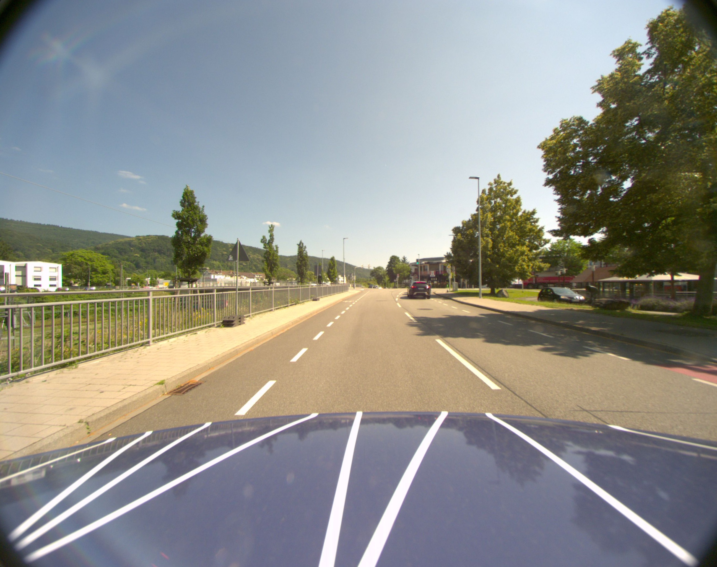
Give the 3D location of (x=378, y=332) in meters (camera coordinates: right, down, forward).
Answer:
(0.62, 1.52, 8.37)

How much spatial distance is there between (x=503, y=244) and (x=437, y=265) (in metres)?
49.2

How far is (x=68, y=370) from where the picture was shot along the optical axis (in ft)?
14.2

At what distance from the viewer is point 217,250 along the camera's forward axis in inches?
411

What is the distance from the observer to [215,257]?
10205 mm

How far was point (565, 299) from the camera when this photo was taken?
1907 centimetres

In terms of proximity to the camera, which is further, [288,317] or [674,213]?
[288,317]

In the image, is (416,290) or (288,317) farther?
(416,290)

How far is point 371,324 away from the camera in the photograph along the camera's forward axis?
32.4 ft

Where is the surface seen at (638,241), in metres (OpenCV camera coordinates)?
(9.88, -1.57, 8.92)

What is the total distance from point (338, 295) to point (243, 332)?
22178 mm

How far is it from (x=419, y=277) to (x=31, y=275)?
386ft

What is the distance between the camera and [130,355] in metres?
5.65

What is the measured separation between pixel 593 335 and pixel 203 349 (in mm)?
10668

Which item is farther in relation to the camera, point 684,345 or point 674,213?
point 674,213

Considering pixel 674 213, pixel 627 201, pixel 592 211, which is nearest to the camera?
pixel 674 213

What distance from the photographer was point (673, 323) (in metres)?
8.30

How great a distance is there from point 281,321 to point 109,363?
18.7 ft

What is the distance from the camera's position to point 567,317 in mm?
10410

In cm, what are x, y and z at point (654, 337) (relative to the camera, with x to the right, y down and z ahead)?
(784, 135, 671)

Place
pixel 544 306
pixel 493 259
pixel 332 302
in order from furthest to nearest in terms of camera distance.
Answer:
1. pixel 493 259
2. pixel 332 302
3. pixel 544 306

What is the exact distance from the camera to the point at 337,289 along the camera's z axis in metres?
33.4

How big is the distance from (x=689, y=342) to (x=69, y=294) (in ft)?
339
